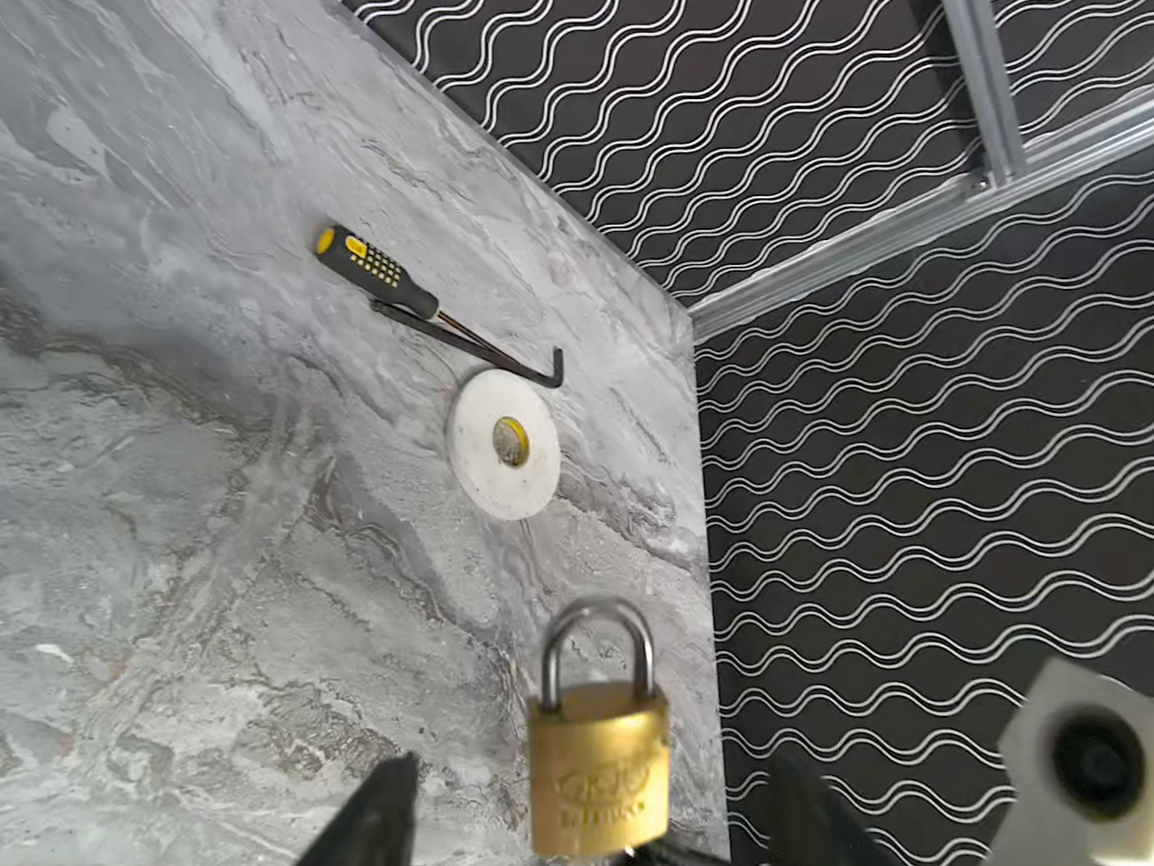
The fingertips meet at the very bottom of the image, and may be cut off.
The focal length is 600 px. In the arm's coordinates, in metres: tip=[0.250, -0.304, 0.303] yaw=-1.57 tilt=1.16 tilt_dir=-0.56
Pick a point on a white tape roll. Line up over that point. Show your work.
White tape roll: at (506, 459)
Spot straight below the gripper: (70, 765)
Error right in the picture ≈ 0.232 m
Error up in the picture ≈ 0.210 m
Picture right, in the arm's axes = (cos(yaw), sin(yaw)) = (cos(-1.57), sin(-1.57)) = (0.001, -1.000)
Picture up, in the arm's axes = (-sin(yaw), cos(yaw)) = (1.000, 0.001)
Move = error right × picture right + error up × picture up = 0.232 × (0.001, -1.000) + 0.210 × (1.000, 0.001) = (0.210, -0.232) m
Goal = tip + move = (0.250, -0.304) + (0.210, -0.232) = (0.460, -0.536) m
Distance to move = √(0.210² + (-0.232)²) = 0.313 m
Already lined up (within 0.02 m)? 0.313 ≥ 0.02, so no
